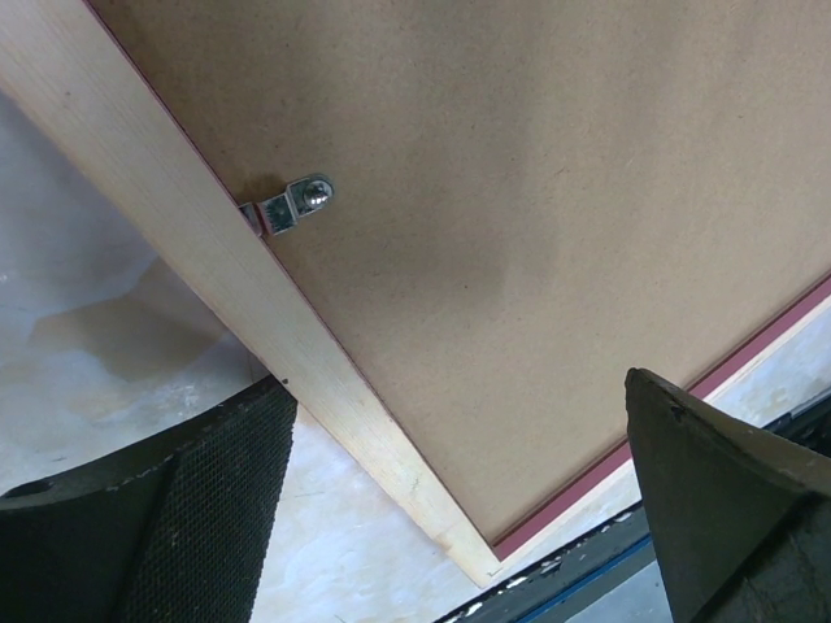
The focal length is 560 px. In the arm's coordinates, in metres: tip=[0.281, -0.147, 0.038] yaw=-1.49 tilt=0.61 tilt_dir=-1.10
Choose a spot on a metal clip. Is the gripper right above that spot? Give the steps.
Metal clip: pixel (274, 214)
Going straight down, the gripper lands at: (419, 338)
Offset right in the image ≈ -0.034 m
Offset up in the image ≈ 0.050 m
Image right, in the arm's axes = (cos(yaw), sin(yaw)) = (cos(-1.49), sin(-1.49)) = (0.081, -0.997)
Image up, in the arm's axes = (-sin(yaw), cos(yaw)) = (0.997, 0.081)
Move = offset right × image right + offset up × image up = -0.034 × (0.081, -0.997) + 0.050 × (0.997, 0.081) = (0.047, 0.038) m
New position = tip + move = (0.281, -0.147) + (0.047, 0.038) = (0.328, -0.109) m
Length of the move = √(0.047² + 0.038²) = 0.060 m
Lined up (within 0.02 m)? 0.060 ≥ 0.02, so no
